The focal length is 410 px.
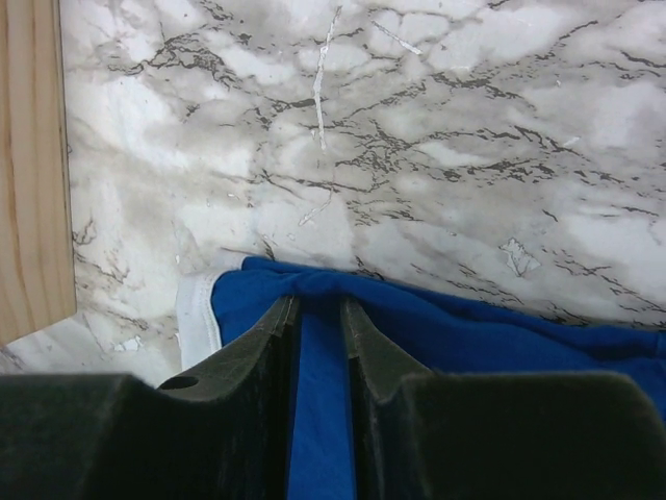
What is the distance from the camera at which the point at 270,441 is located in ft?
0.329

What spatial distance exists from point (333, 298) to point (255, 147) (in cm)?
6.3

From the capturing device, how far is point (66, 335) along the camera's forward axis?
252mm

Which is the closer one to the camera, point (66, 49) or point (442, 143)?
point (442, 143)

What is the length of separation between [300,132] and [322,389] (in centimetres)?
9.8

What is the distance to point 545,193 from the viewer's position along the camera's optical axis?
114mm

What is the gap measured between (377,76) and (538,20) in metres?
0.045

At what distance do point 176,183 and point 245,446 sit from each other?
13.0 cm

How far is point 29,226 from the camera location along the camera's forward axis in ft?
0.644

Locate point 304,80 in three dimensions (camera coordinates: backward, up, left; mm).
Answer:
(-136, 58, 11)

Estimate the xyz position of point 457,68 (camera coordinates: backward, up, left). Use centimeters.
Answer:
(-11.5, 5.2, -3.4)

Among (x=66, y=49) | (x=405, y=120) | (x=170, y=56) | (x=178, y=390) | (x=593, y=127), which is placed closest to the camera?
(x=178, y=390)

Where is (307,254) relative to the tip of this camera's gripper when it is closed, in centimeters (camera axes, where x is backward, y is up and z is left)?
(-0.6, 1.9, 0.5)

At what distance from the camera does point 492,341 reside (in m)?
0.127

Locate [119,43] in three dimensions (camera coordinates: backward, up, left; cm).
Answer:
(-16.6, 8.7, 9.0)

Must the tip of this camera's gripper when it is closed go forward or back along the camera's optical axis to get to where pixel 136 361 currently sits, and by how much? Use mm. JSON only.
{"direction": "forward", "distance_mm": 77}

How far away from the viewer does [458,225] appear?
128 millimetres

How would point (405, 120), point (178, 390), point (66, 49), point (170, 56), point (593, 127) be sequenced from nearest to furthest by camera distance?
point (178, 390), point (593, 127), point (405, 120), point (170, 56), point (66, 49)

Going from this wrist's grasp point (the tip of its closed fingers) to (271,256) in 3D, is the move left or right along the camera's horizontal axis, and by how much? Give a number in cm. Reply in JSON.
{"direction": "left", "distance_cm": 2.0}

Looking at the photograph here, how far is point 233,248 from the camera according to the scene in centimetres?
17.1

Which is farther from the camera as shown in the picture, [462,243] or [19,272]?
[19,272]

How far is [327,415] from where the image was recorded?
167 mm

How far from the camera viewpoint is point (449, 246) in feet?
0.429

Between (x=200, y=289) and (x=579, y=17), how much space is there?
149mm

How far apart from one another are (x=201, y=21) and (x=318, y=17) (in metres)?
0.049

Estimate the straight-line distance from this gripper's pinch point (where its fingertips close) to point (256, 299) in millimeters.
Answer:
26

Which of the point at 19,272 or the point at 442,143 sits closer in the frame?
the point at 442,143
